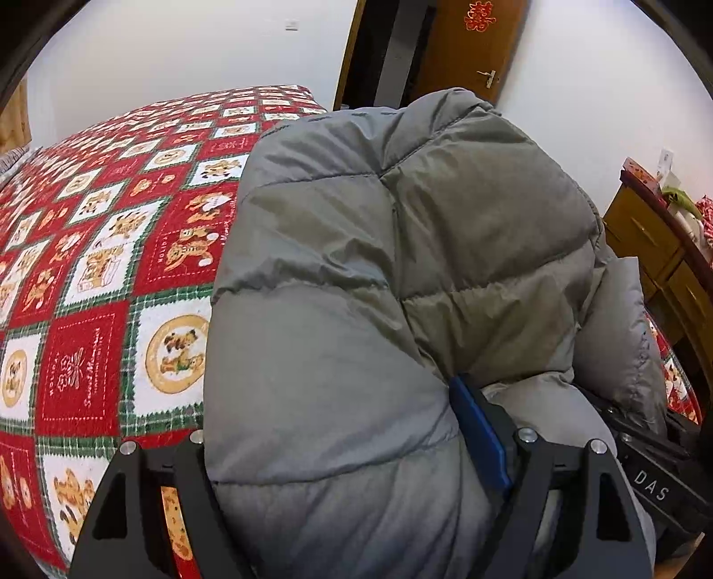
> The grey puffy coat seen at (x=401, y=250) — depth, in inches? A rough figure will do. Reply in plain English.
The grey puffy coat seen at (x=401, y=250) has a depth from the camera of 4 inches.
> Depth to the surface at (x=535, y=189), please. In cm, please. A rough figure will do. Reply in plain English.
Seen from the camera, the surface at (x=535, y=189) lies at a depth of 9 centimeters.
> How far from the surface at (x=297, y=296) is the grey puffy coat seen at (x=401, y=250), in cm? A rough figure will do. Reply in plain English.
A string stretched from the grey puffy coat seen at (x=401, y=250) to the surface at (x=297, y=296) would measure 5 centimeters.
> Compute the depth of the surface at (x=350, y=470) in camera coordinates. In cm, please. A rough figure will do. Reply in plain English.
From the lens, the surface at (x=350, y=470) is about 6 centimeters away.
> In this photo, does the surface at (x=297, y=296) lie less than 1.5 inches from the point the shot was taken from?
No.
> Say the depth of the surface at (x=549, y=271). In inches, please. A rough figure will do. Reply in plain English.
The range from the camera to the surface at (x=549, y=271) is 4 inches.
